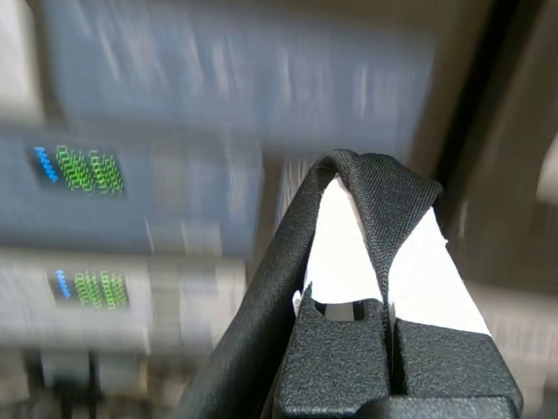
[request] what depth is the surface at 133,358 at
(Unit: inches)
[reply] It's 21.7 inches away.
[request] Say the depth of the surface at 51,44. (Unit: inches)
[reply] Estimated at 12.9 inches.
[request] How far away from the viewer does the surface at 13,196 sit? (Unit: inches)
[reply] The surface at 13,196 sits about 15.9 inches away.
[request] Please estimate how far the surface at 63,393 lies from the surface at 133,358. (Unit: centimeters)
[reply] Approximately 11.4 centimeters.
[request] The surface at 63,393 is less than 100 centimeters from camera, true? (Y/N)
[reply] Y
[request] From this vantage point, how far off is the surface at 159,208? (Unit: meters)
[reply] 0.417 meters from the camera.
